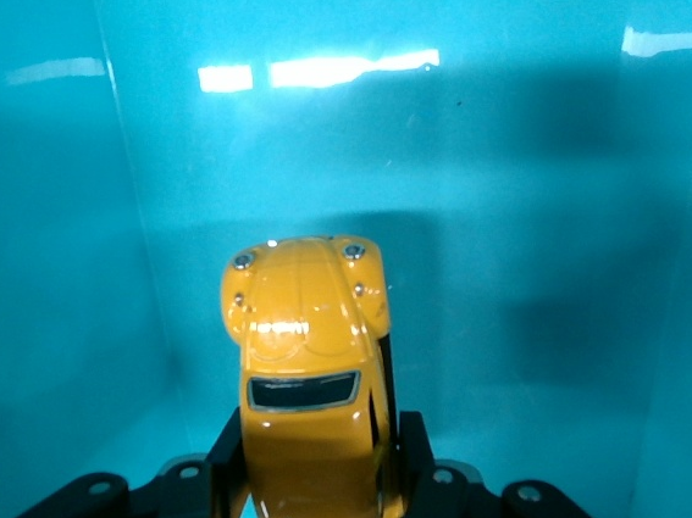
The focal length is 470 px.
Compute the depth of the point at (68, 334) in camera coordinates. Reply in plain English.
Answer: Maybe 169 mm.
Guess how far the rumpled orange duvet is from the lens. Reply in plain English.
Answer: I can't tell, because I don't see any rumpled orange duvet.
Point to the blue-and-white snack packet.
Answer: This photo doesn't show any blue-and-white snack packet.
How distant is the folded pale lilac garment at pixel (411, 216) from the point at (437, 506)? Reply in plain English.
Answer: I can't find the folded pale lilac garment in this picture.
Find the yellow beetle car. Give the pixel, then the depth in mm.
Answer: (308, 378), 122 mm
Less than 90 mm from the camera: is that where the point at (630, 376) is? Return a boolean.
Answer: false
